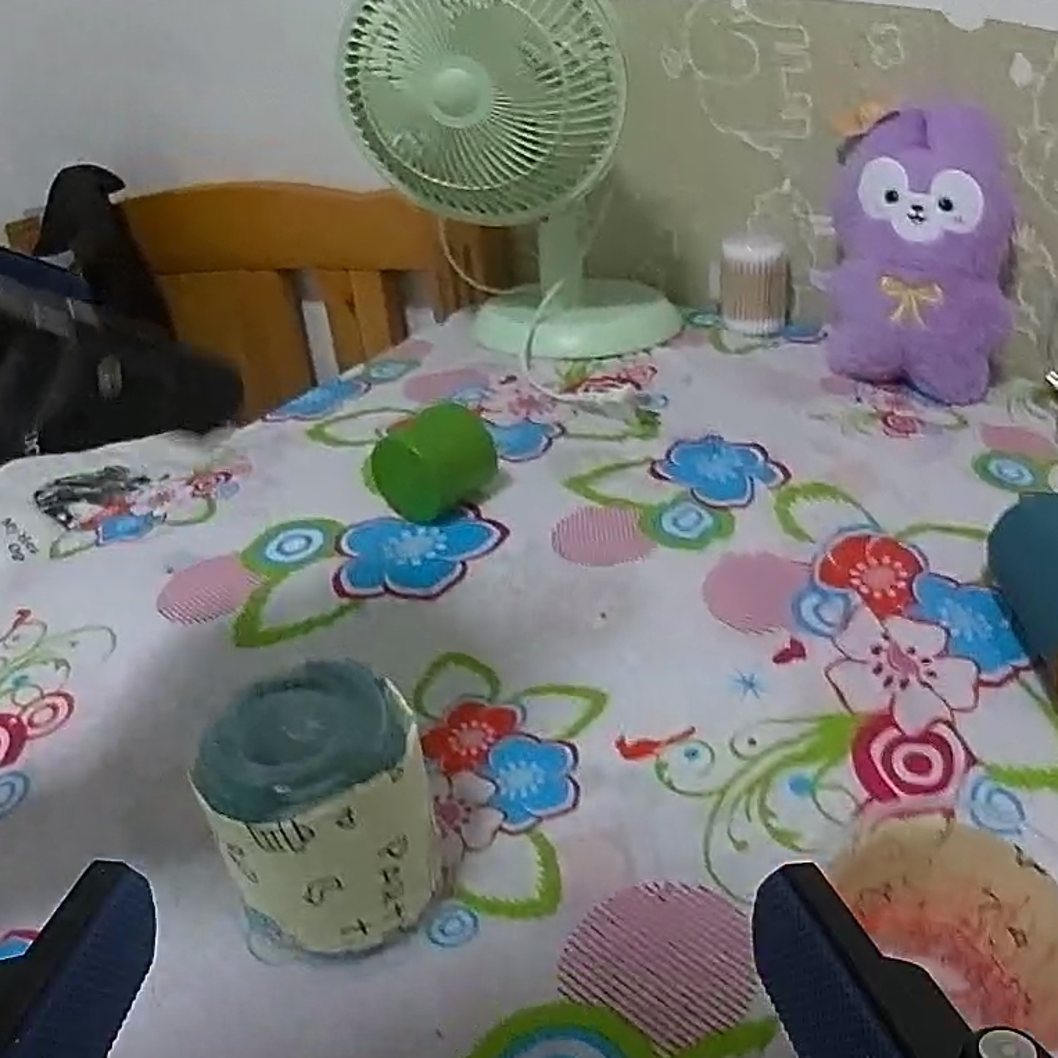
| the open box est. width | Not found. |
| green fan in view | Y. |
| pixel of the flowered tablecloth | x=667, y=670 |
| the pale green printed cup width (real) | 2.4 inches. |
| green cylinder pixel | x=434, y=458 |
